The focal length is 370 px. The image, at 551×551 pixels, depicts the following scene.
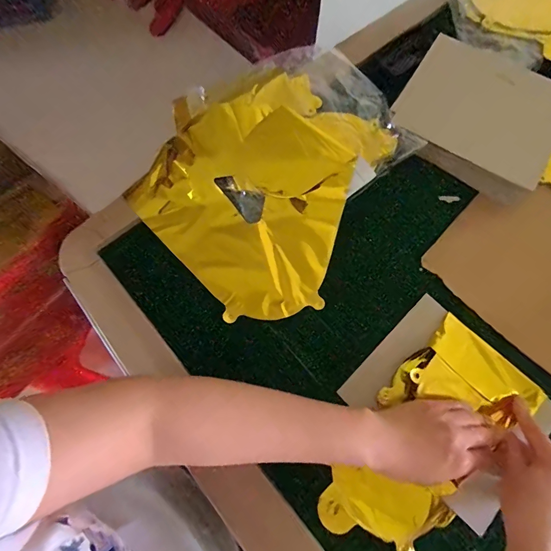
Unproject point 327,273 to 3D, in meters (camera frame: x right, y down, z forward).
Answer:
(0.064, -0.003, 0.457)

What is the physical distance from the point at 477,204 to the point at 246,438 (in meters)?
0.407

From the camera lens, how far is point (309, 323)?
1.431 feet

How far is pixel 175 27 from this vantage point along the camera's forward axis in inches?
15.95

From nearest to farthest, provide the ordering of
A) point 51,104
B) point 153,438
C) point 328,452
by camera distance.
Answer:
point 153,438
point 328,452
point 51,104

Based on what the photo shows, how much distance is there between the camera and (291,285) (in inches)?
17.66

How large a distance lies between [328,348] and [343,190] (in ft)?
0.662

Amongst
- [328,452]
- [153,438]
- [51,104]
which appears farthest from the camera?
[51,104]

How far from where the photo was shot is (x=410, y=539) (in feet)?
1.188

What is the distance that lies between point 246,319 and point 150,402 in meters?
0.171

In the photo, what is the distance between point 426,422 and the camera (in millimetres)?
343

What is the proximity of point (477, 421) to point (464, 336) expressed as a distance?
0.096 metres

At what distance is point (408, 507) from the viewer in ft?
1.200

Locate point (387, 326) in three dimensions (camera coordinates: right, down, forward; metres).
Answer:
(0.132, 0.060, 0.433)

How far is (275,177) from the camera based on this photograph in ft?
1.554

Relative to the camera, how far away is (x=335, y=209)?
1.566 feet

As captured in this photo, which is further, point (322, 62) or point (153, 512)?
point (322, 62)

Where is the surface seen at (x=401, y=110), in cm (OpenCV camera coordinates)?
(16.6, -21.7, 48.7)

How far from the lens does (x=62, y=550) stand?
23.1 cm

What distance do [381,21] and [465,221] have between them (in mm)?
378

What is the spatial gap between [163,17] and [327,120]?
231mm

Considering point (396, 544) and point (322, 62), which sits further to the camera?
point (322, 62)

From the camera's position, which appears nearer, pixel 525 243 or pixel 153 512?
pixel 153 512
